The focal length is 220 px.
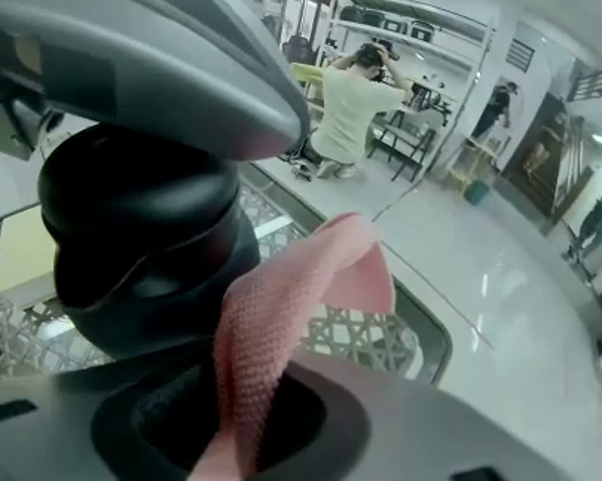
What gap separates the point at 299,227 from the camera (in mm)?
422

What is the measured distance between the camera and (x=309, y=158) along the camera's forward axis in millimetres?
2024

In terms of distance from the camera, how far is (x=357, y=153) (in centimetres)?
170.4

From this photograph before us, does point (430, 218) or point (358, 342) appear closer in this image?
point (358, 342)

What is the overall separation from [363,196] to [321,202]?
0.460 m

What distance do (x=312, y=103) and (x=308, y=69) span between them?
0.381 meters

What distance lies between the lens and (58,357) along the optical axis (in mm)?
146

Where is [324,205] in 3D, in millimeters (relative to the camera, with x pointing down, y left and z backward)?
(-250, -176, -1649)

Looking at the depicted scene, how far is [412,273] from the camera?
1451 mm

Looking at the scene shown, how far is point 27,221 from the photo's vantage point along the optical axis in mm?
170

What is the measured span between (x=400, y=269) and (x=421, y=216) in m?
0.826

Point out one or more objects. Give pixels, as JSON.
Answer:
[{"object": "kettle", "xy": [146, 241]}]

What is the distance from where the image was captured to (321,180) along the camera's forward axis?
6.206 ft

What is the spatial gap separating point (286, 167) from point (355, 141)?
610 mm

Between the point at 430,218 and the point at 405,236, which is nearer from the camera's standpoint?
the point at 405,236

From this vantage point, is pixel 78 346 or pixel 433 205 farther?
pixel 433 205

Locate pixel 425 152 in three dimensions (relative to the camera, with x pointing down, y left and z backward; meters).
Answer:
(-0.880, -1.327, -2.221)

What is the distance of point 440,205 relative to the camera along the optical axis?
2.324 meters
